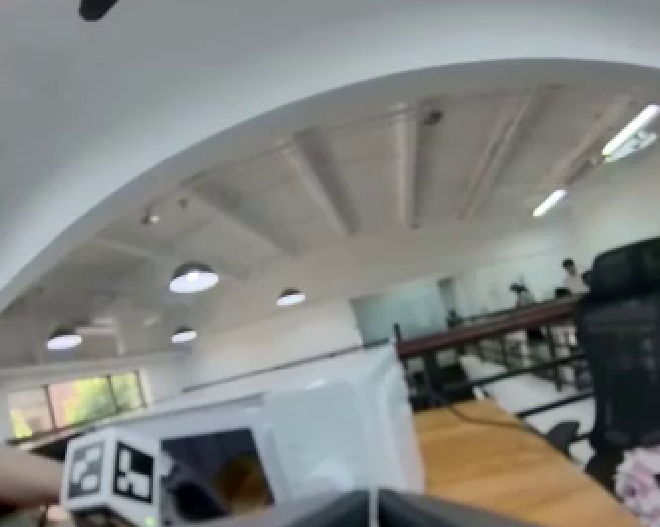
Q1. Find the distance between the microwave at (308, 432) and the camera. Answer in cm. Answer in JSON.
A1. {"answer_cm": 20.4}

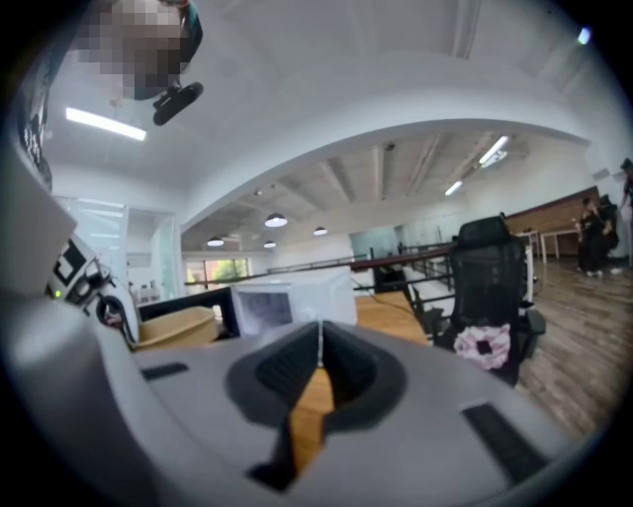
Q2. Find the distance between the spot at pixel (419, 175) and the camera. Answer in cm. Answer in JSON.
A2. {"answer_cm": 403.4}

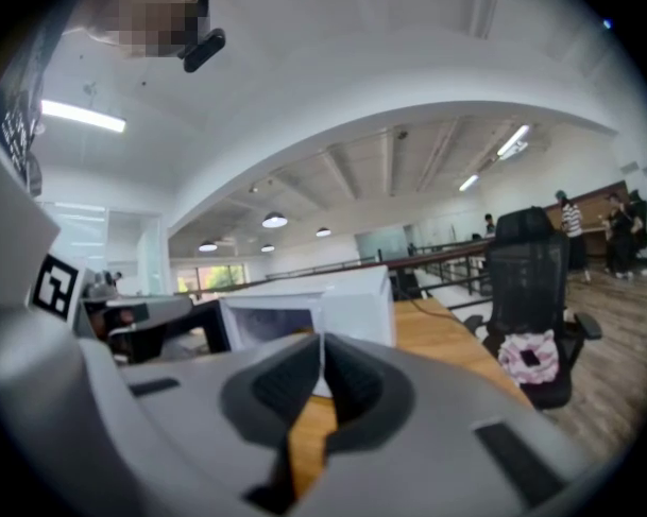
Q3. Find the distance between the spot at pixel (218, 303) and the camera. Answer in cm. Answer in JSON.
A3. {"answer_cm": 38.5}

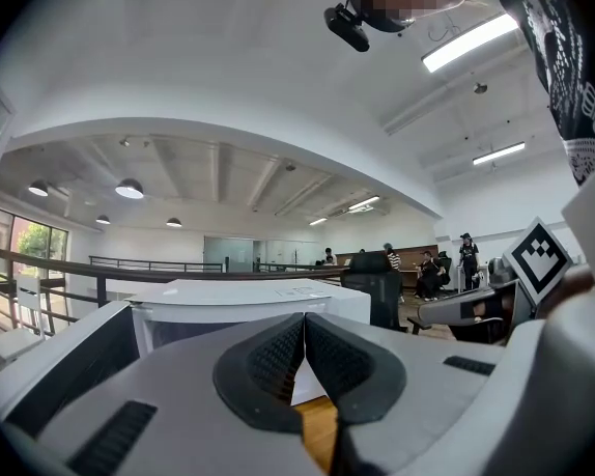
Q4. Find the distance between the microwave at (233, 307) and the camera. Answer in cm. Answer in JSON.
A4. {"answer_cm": 22.1}

